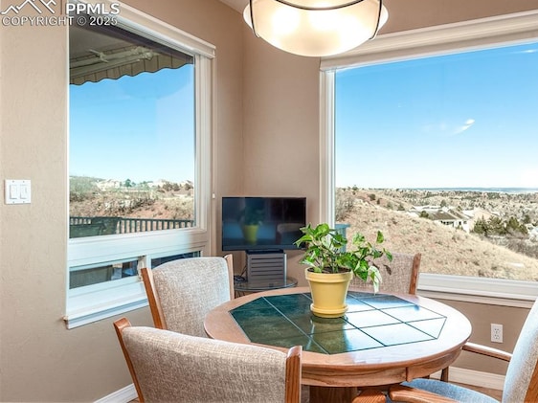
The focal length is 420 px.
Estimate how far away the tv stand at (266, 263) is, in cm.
302.9
